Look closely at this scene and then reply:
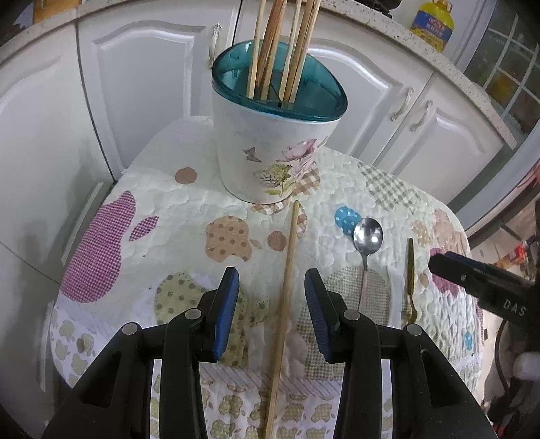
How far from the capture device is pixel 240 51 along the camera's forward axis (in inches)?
6.30

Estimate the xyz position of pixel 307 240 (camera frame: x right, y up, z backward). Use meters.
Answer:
(0.038, -0.021, -0.215)

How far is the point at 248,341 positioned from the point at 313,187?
188mm

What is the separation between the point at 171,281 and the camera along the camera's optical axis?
0.16 m

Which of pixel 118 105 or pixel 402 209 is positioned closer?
pixel 402 209

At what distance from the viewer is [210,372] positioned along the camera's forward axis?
12.9 centimetres

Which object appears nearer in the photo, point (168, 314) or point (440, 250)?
point (168, 314)

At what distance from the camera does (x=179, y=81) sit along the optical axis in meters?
0.40

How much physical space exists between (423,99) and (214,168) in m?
0.51

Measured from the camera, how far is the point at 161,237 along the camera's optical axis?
0.18 meters

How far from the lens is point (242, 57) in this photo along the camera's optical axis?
0.549ft

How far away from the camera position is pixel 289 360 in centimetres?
14.7

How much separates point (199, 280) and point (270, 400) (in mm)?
117

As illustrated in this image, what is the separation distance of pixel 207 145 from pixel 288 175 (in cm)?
13.4

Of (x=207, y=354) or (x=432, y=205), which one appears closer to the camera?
(x=207, y=354)

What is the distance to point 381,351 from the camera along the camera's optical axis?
0.199 ft

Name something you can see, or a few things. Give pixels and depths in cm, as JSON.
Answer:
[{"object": "metal spoon", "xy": [367, 240], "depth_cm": 21.6}, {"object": "wooden chopstick", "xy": [286, 299], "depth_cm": 17.6}, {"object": "floral utensil holder", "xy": [274, 149], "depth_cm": 15.6}]

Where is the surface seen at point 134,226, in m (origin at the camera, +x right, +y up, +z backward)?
(-0.132, -0.006, -0.181)
